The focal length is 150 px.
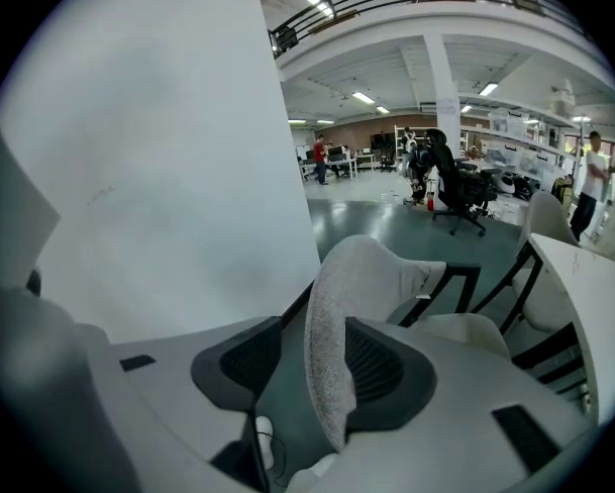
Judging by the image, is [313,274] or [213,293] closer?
[213,293]

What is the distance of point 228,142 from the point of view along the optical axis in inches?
18.51

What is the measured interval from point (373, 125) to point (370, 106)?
95.0 cm

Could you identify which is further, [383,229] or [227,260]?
[383,229]

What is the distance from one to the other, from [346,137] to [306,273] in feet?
22.399

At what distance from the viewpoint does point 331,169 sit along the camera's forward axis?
565.4 centimetres

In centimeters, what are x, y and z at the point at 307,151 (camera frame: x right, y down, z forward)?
(-1.6, -389.3, 560.9)

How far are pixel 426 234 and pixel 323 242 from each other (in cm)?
115.1

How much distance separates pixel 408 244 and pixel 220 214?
1556 mm

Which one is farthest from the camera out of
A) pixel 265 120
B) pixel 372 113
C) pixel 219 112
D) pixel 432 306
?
pixel 372 113

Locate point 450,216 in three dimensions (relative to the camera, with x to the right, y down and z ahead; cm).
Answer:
(189.1, -38.6, 154.1)

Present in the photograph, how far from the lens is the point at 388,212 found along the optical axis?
2.010 meters

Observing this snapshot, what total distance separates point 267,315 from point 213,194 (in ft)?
2.186

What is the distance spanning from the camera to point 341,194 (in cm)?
365.7

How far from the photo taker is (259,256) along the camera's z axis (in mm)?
694

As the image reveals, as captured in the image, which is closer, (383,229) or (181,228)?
(181,228)

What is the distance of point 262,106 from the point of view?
51.5 centimetres

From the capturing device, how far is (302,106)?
3.653 m

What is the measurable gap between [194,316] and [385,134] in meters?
7.224

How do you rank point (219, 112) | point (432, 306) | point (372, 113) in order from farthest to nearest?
1. point (372, 113)
2. point (432, 306)
3. point (219, 112)

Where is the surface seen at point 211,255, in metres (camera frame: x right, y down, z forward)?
(-0.360, 0.033, 0.522)

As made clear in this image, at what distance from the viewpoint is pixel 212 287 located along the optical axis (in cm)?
54.3

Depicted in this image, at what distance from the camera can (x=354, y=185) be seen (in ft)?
14.088
